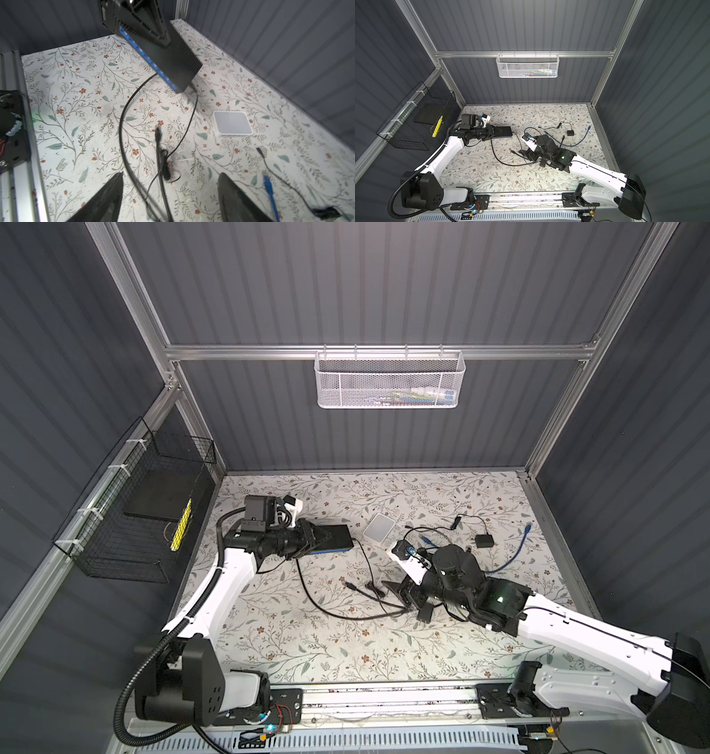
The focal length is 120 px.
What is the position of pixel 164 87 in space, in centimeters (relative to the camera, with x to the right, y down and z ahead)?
(-2.2, -6.6, 42.3)

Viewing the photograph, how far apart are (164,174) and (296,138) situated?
1.347 feet

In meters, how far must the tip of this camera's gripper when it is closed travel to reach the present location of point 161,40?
0.174

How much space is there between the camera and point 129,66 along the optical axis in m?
0.459

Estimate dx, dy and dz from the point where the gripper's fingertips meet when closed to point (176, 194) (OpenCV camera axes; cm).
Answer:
(1.3, 12.4, 17.4)

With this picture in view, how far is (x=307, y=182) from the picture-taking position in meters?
0.311

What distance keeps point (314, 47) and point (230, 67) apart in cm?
23.6

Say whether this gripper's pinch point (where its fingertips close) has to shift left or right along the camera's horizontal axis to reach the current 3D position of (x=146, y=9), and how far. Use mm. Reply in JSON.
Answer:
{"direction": "left", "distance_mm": 35}

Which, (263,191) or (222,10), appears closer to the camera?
(263,191)

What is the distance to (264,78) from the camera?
1.722 feet

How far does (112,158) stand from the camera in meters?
0.292

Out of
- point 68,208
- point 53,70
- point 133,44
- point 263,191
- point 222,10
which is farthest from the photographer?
point 222,10

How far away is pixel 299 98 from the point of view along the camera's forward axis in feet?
1.510

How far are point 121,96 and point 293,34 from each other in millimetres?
583

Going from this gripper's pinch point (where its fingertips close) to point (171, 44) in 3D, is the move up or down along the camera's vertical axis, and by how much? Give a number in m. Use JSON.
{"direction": "up", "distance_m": 0.146}

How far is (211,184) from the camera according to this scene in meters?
0.285

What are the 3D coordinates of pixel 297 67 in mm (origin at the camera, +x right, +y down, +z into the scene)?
(437, -132, 428)

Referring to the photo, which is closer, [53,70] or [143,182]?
[143,182]

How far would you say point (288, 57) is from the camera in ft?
1.431

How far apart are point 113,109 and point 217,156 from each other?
30.8 cm

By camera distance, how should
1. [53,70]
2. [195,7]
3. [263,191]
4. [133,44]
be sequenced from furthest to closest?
[195,7] > [53,70] > [263,191] > [133,44]

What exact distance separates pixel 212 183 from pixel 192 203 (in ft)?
0.200

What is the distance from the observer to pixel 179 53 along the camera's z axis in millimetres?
208

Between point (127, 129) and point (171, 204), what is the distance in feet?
0.635

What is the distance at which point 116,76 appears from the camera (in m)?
0.427

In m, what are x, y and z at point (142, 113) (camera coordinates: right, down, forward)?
(-0.084, 0.015, 0.362)

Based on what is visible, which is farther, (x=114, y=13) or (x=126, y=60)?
(x=126, y=60)
